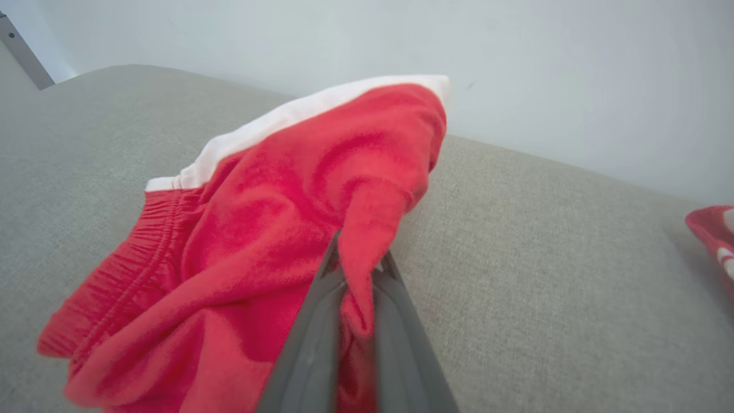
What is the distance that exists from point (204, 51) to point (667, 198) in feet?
2.37

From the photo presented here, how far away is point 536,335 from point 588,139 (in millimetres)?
346

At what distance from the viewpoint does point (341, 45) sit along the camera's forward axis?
0.42m

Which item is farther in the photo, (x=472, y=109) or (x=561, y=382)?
(x=472, y=109)

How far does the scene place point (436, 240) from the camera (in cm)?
19.0

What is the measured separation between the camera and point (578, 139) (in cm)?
37.2

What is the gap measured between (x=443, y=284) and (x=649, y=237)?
0.17 m

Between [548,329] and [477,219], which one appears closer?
[548,329]

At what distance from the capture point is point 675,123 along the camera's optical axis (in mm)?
315

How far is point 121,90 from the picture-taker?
35.6 cm

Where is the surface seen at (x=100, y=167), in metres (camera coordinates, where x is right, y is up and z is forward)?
(-0.230, 0.052, 0.236)

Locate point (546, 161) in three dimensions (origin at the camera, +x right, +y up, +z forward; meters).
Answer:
(0.175, 0.065, 0.275)

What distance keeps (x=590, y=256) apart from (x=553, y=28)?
0.932 ft

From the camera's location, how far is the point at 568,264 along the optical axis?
181 millimetres

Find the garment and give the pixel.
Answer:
(275,230)

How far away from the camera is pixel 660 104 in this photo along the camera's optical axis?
0.31m

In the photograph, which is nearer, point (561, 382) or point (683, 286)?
point (561, 382)

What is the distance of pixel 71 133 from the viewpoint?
0.28 m
